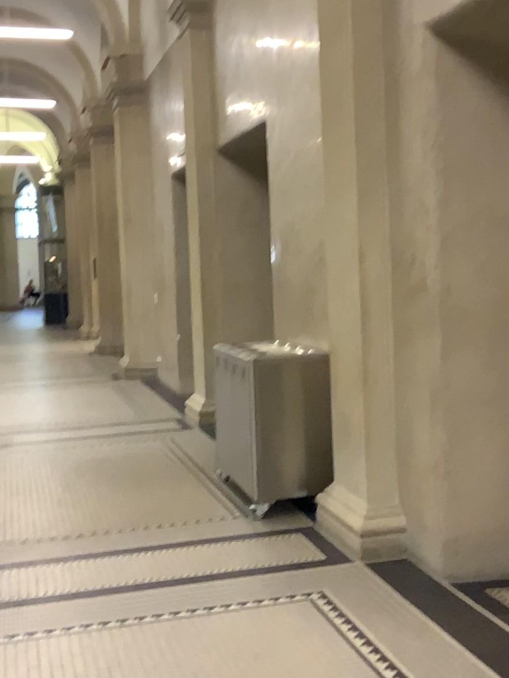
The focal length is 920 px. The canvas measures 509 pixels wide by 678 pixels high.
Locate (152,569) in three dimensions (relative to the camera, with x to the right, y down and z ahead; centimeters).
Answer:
(-52, 118, 483)

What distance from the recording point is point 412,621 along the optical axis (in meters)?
4.11

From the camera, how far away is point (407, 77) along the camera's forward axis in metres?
4.50

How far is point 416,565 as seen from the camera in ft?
15.6

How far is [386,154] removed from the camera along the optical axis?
15.8 feet

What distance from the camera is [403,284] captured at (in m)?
4.64

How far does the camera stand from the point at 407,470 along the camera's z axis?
4.72m

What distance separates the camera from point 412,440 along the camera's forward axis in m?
4.65

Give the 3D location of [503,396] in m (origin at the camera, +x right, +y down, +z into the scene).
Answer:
(1.24, 0.29, 4.59)

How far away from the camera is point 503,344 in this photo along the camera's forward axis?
4.56 metres

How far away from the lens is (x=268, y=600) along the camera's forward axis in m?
4.42

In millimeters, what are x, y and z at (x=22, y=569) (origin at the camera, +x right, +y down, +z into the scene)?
(-1174, 1167, 4804)
